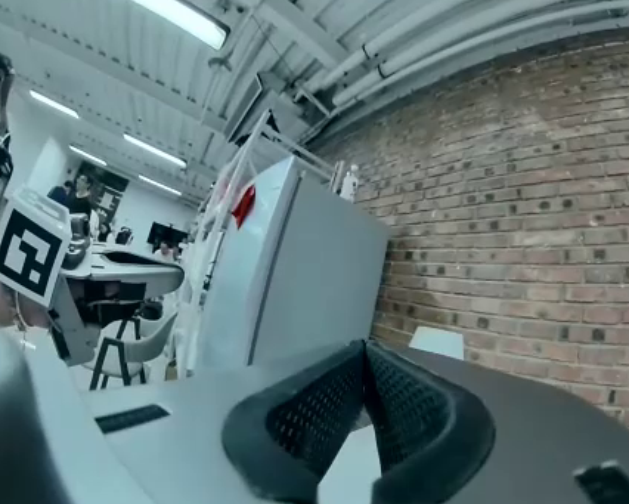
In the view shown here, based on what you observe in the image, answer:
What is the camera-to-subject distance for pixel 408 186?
994 mm

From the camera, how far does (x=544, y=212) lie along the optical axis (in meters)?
0.47

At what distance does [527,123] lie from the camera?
0.54m

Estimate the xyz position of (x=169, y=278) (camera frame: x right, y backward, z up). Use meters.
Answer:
(-0.157, -0.231, -0.030)

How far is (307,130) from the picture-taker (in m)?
1.92

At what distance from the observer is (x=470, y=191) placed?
0.72m

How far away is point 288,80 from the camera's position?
1.77 m

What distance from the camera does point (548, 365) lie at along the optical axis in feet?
1.24

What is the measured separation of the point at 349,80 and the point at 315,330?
166.8 cm

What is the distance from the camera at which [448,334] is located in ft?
1.73

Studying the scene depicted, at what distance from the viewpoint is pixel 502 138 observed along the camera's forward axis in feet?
2.05

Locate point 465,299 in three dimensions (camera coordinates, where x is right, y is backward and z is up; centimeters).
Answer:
(51.0, -64.7, -17.4)

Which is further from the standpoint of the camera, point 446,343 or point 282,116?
point 282,116

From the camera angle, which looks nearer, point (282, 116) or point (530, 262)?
point (530, 262)

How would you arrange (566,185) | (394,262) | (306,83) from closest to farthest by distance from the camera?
(566,185) → (394,262) → (306,83)

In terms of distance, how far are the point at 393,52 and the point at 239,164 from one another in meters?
1.11

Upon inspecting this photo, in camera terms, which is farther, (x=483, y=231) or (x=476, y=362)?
(x=483, y=231)

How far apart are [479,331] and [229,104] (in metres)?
3.07

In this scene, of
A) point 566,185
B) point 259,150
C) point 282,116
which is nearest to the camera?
point 566,185

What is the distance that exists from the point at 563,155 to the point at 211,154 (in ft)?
14.60

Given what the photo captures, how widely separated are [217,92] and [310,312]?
2.66 meters

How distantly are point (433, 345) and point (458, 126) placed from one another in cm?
97.9

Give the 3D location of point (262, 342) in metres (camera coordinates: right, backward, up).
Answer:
(-0.153, -0.626, -0.253)
